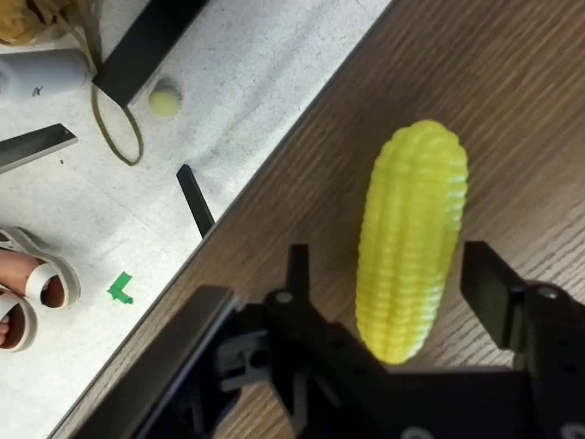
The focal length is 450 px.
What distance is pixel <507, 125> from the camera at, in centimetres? Along the camera's viewing axis, pixel <507, 125> is 15 cm out.
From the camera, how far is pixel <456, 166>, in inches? In camera coordinates, pixel <456, 166> has a depth of 5 in.
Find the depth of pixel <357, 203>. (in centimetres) Pixel <357, 203> is at a depth of 17 cm.
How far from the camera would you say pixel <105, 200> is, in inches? From the lens, pixel <105, 200> is about 40 in away.
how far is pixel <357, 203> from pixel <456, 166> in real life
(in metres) A string stretched from pixel <456, 166> to pixel <357, 203> would measure 0.04 m.
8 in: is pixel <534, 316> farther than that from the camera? no
